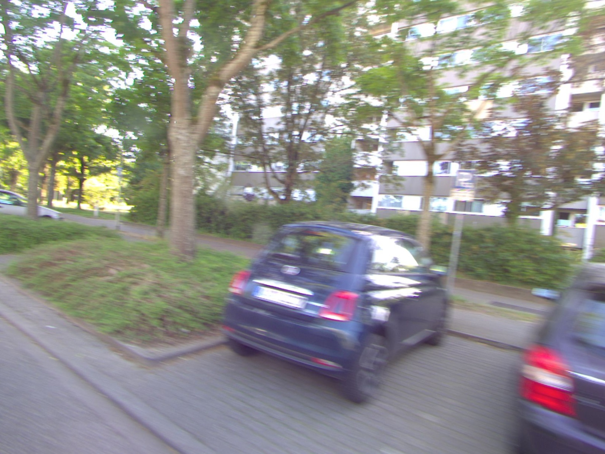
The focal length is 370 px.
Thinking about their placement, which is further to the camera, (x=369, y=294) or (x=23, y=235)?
(x=23, y=235)

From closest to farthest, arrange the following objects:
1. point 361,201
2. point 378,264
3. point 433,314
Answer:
point 378,264 < point 433,314 < point 361,201

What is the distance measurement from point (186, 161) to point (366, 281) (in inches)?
176

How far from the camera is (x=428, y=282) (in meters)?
4.47

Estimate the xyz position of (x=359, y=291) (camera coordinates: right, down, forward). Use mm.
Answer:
(485, 526, 3129)

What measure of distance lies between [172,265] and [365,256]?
3397 mm

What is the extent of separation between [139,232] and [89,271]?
14093mm

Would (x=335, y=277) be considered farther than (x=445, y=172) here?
No

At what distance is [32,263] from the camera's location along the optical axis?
6200 millimetres

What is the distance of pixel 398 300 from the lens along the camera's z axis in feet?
11.7

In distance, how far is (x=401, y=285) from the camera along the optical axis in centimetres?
367

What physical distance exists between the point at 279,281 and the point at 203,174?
18.8m

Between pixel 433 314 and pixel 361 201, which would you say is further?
pixel 361 201

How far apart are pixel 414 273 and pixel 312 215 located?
11.1 metres

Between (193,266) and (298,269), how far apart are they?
329cm

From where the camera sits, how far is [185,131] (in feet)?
21.3

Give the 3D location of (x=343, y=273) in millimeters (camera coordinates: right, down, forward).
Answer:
(356, 391, 3217)

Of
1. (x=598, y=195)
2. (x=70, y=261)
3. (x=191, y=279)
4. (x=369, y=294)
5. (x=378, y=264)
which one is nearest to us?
(x=369, y=294)

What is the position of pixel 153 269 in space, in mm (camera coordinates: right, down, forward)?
(-2257, 619, 5675)

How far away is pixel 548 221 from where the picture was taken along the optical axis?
1031 inches

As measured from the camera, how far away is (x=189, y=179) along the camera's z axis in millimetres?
6586

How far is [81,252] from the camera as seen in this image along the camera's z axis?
619 cm

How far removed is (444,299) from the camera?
487cm
